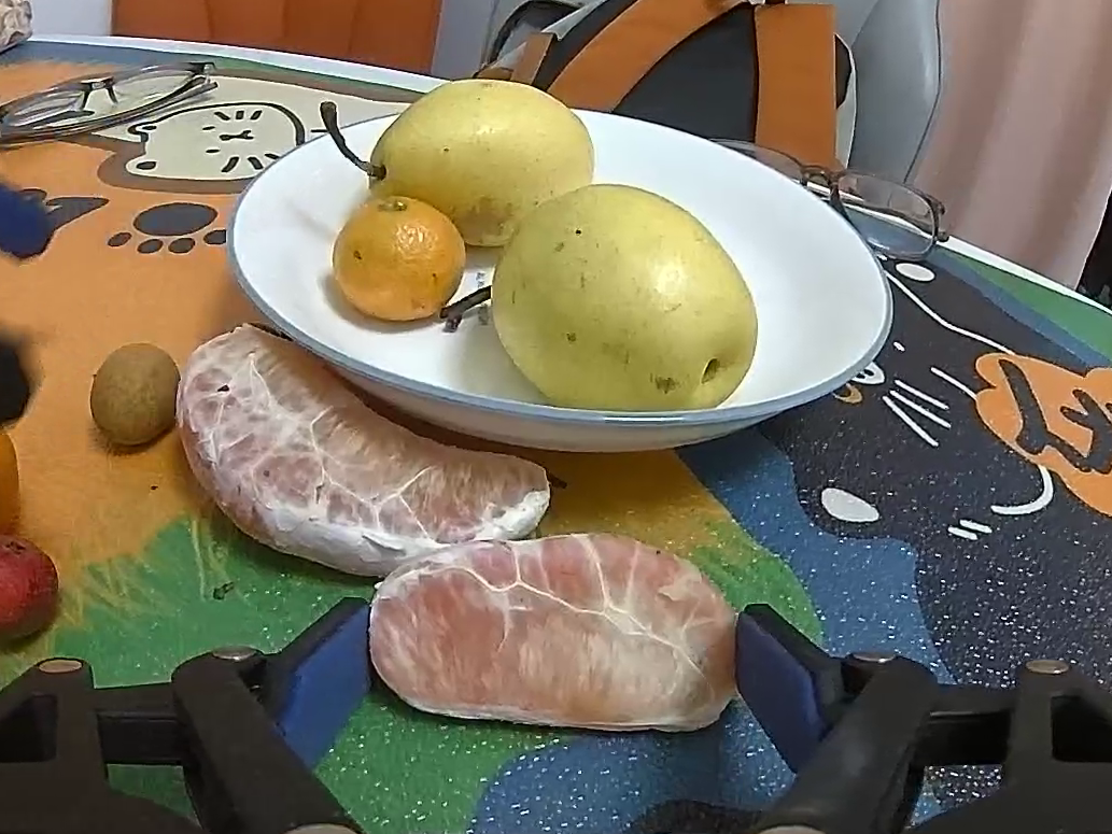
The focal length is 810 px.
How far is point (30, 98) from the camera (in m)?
0.424
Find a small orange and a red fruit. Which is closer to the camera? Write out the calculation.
Small orange: at (399, 258), depth ≈ 22.6 cm
Red fruit: at (1, 581), depth ≈ 13.6 cm
Compare the depths: 13.6 < 22.6
Closer to the camera: red fruit
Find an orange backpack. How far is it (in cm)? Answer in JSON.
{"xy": [709, 57], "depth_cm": 64.1}
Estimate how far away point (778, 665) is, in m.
0.113
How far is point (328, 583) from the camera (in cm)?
17.5
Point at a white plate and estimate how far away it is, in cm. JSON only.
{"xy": [817, 229], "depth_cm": 27.1}
